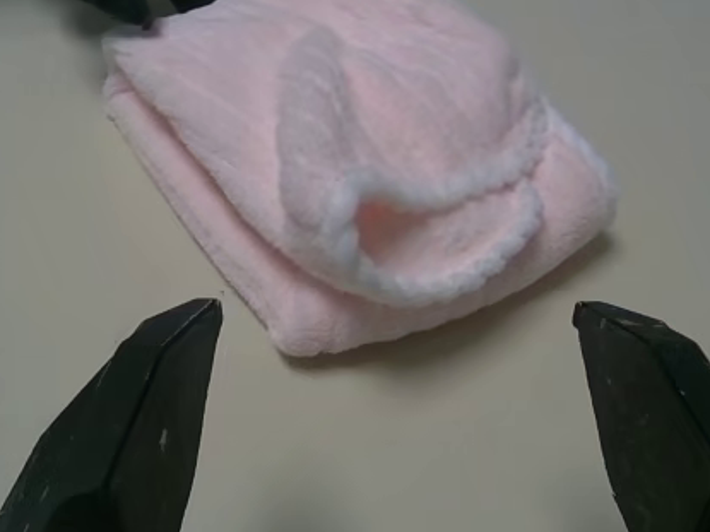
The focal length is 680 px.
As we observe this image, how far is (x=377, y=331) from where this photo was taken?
19.8 centimetres

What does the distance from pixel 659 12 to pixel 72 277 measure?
35.6cm

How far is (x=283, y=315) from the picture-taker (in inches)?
7.70

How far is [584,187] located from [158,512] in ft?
0.58

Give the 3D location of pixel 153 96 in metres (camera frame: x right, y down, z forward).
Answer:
(-0.068, -0.057, 0.225)

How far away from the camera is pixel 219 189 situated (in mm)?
219

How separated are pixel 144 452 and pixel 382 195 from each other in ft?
0.37

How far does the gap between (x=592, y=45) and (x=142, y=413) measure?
33.0 centimetres

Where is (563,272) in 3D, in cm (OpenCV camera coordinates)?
(7.1, 0.2, 23.5)

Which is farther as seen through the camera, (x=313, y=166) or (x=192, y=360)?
(x=313, y=166)

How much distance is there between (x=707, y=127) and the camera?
315 mm

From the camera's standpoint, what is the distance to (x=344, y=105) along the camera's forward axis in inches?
8.20

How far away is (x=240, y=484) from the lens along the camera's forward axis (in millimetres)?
165

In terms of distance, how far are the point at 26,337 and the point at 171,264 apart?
48 mm

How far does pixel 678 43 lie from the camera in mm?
370

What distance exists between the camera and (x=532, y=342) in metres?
0.21

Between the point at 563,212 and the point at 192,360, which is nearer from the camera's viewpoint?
the point at 192,360

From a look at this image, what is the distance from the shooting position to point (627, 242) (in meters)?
0.25

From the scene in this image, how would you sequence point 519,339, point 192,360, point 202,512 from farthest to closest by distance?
point 519,339, point 202,512, point 192,360

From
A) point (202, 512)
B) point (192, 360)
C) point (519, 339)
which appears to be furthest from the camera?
point (519, 339)

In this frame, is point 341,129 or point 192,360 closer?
point 192,360

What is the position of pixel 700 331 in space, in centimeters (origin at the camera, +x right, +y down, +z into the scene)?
(11.3, 2.1, 22.5)

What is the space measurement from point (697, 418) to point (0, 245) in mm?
191
